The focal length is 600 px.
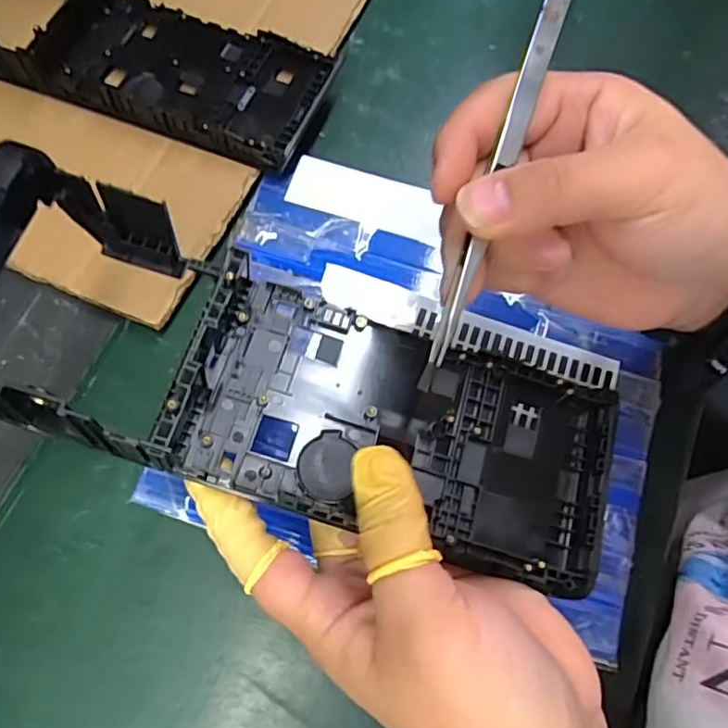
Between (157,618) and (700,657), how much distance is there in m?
0.20

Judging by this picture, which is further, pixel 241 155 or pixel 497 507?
pixel 241 155

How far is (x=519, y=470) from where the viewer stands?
0.21 meters

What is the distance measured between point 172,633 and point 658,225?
0.722 ft

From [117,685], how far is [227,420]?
11.6 centimetres

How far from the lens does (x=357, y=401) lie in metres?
0.21

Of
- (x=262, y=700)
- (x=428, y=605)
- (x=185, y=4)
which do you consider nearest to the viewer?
(x=428, y=605)

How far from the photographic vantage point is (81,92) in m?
0.32

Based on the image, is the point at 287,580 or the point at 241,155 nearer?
the point at 287,580

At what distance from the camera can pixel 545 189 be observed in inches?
7.02

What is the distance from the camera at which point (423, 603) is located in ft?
0.49

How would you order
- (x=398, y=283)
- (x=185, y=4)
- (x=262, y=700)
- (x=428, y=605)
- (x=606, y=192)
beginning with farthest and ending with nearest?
(x=185, y=4) > (x=398, y=283) > (x=262, y=700) > (x=606, y=192) > (x=428, y=605)

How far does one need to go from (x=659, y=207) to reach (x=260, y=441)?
5.45 inches

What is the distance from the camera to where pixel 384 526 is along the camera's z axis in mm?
161

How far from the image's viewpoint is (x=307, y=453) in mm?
199

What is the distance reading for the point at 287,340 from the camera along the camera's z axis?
0.21 meters

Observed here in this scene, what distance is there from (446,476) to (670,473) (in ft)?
0.44

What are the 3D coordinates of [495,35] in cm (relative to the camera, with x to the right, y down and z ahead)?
(7.9, -19.7, 38.0)

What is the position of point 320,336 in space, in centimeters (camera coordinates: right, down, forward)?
(-1.6, -0.9, 21.6)

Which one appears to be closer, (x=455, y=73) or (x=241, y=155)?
(x=241, y=155)

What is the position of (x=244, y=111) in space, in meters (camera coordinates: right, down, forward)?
(-0.062, -0.128, 0.314)

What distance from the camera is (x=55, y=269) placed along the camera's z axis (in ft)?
0.90

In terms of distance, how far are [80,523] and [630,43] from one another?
410mm
